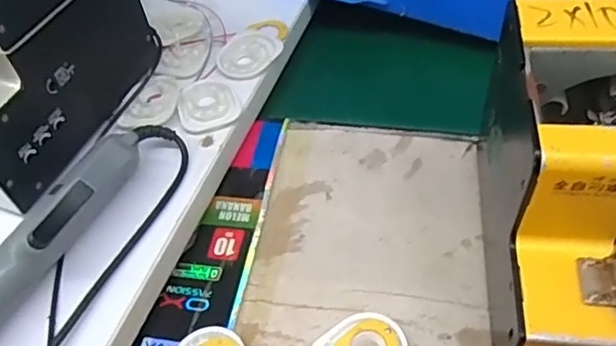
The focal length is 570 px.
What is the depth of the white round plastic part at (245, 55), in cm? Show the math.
Endpoints: (267, 33), (226, 76)
True size ≈ 5.3 cm
Size in the image = sqrt((267 - 226)^2 + (76 - 33)^2) = 59 px
Depth = focal length * true size / size in the image = 570 * 5.3 / 59 = 51.2 cm
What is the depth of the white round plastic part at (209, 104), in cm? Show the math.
Endpoints: (177, 106), (241, 106)
True size ≈ 5.2 cm
Size in the image = 241 - 177 = 64 px
Depth = focal length * true size / size in the image = 570 * 5.2 / 64 = 46.3 cm
